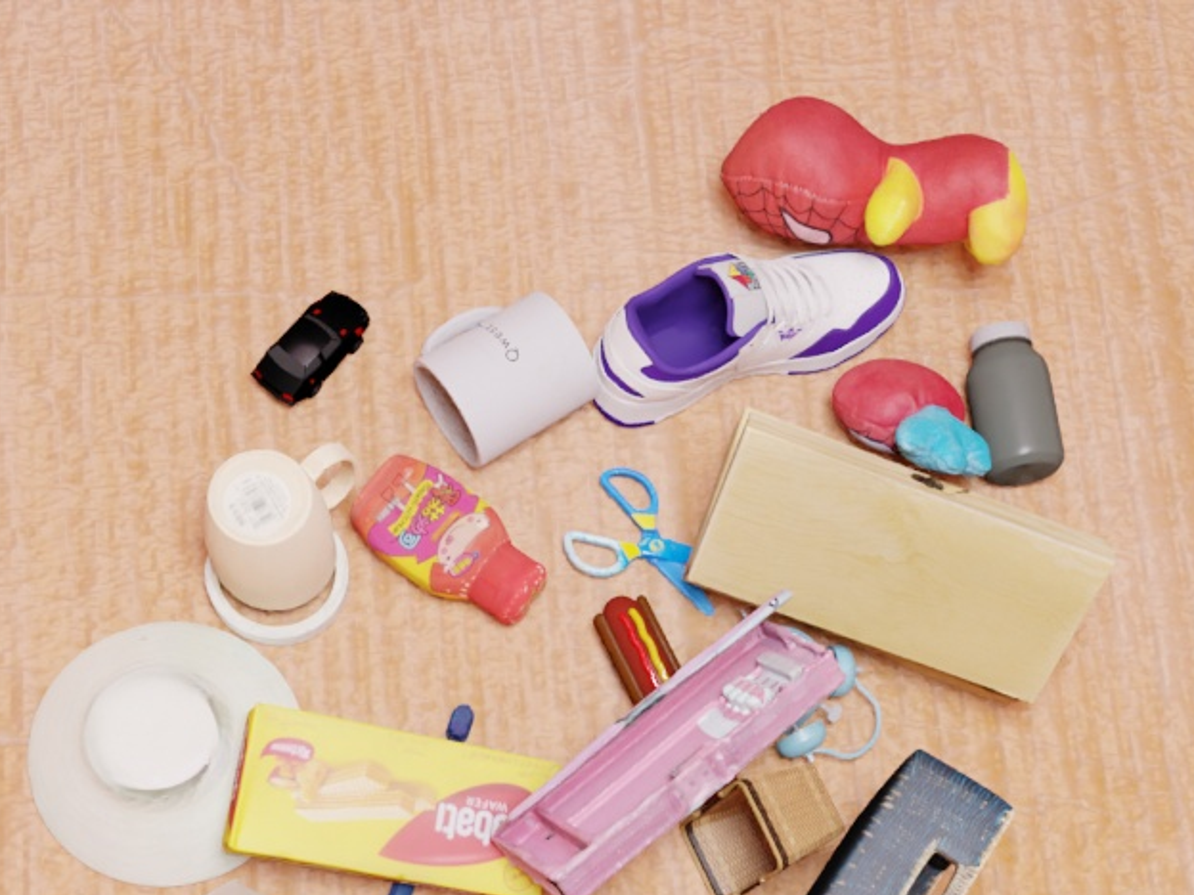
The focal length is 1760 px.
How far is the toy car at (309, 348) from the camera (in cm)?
120.5
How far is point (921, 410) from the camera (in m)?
1.189
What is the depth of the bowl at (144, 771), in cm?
111.3
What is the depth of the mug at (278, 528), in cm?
111.7
